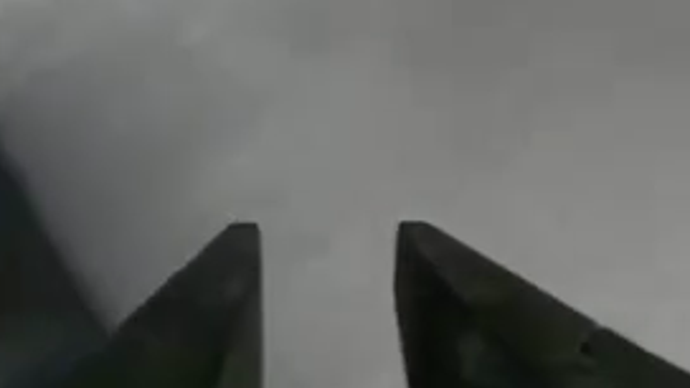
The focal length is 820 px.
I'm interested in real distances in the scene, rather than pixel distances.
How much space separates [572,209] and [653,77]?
1.11 inches

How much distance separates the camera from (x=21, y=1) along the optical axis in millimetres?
142

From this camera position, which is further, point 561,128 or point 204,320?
point 561,128

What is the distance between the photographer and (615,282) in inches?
6.46

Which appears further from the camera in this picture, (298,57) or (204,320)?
(298,57)

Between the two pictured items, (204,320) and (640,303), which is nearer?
(204,320)

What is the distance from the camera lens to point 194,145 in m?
0.154

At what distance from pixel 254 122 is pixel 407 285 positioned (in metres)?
0.062

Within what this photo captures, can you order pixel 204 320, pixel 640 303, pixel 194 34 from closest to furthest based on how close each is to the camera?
pixel 204 320 < pixel 194 34 < pixel 640 303

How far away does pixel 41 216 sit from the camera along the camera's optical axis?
164 mm

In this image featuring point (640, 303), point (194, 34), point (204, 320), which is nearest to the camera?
point (204, 320)

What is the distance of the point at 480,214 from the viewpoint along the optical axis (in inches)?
6.24

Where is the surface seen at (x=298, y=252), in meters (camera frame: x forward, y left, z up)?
(0.165, 0.010, -0.011)

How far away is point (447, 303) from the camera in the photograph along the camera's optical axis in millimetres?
86

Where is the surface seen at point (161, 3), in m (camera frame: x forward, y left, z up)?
(0.141, 0.033, 0.034)

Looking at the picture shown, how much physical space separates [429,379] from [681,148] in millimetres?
81

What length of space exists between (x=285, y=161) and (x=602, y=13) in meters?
0.061

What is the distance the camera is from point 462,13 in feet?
0.460

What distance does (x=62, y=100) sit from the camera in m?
0.151

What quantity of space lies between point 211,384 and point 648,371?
3.5 centimetres

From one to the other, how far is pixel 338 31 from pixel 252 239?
0.056 m

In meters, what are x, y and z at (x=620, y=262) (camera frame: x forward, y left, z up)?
(0.162, -0.051, -0.012)

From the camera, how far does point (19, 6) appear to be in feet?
0.467
